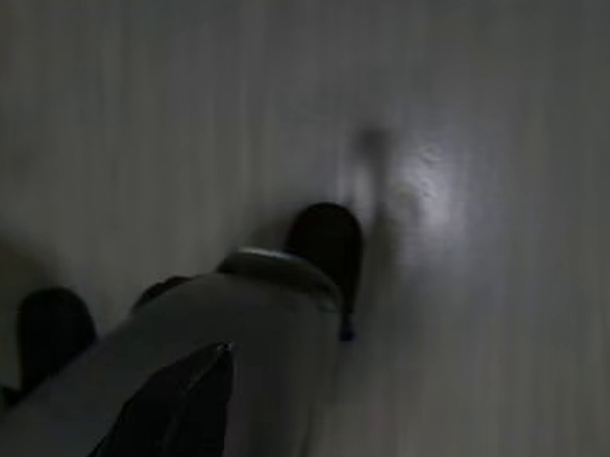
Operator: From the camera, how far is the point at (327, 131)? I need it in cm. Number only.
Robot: 61.6
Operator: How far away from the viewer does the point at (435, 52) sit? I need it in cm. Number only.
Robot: 61.1
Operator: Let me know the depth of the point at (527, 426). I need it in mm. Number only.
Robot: 614
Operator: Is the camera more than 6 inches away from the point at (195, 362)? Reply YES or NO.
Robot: NO
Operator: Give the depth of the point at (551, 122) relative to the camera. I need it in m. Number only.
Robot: 0.596
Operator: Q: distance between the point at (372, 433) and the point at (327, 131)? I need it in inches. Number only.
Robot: 10.9
